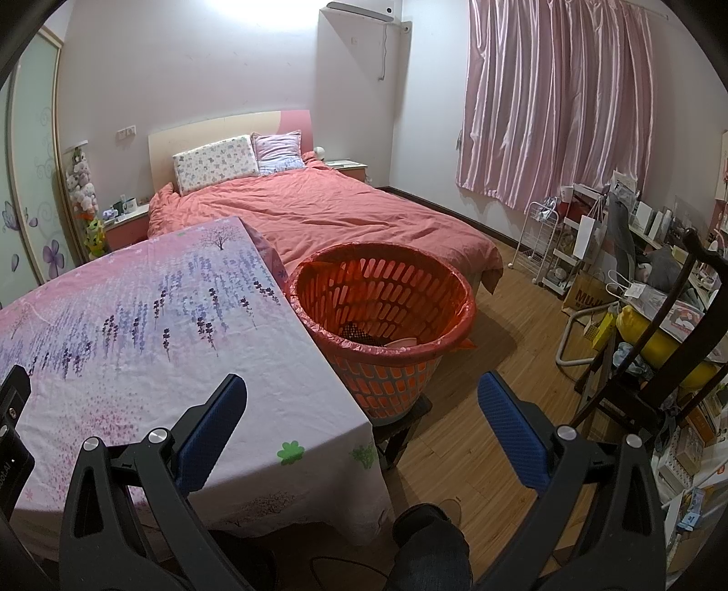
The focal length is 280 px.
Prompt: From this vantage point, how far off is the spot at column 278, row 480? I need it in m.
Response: approximately 0.20 metres

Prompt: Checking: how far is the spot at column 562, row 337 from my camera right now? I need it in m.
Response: approximately 1.36 metres

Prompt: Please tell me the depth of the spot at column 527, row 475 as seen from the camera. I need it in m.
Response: approximately 0.06 metres

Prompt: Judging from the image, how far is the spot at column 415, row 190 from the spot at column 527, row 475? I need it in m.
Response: approximately 3.28 metres

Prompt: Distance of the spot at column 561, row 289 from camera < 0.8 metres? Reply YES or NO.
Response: NO

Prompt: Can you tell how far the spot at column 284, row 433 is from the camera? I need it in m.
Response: approximately 0.21 metres

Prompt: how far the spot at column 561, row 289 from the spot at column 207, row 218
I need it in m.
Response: approximately 2.28 metres

